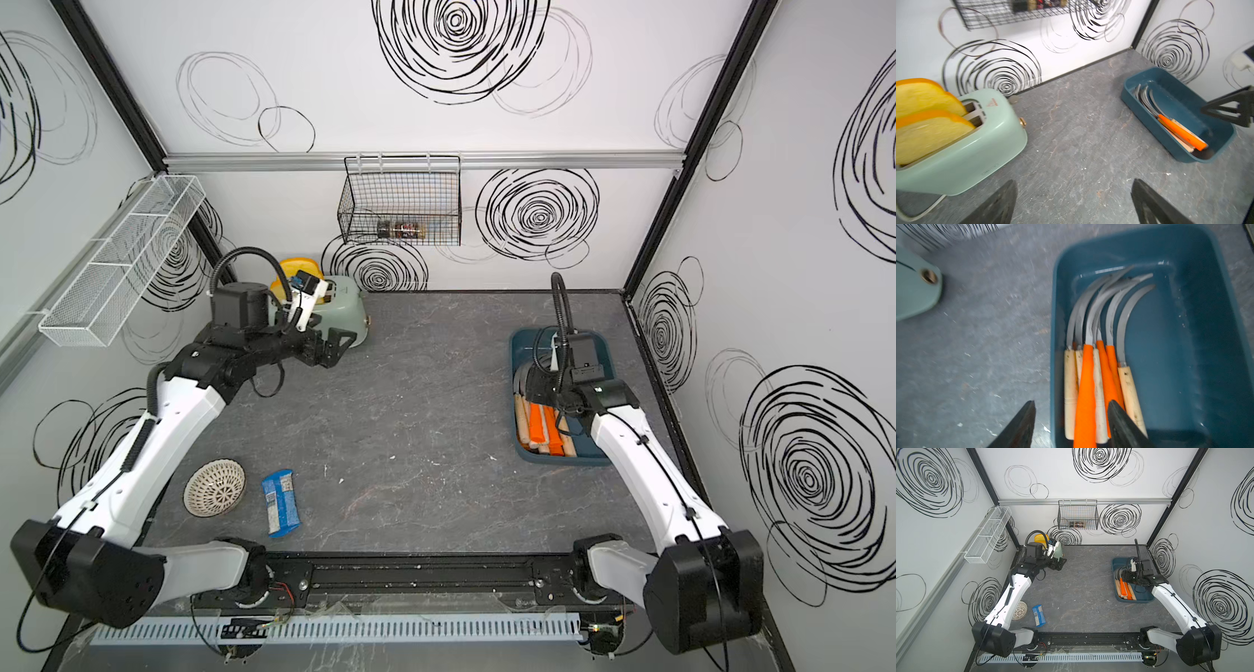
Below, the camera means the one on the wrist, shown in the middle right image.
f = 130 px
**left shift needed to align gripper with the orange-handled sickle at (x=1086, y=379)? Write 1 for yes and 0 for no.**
0

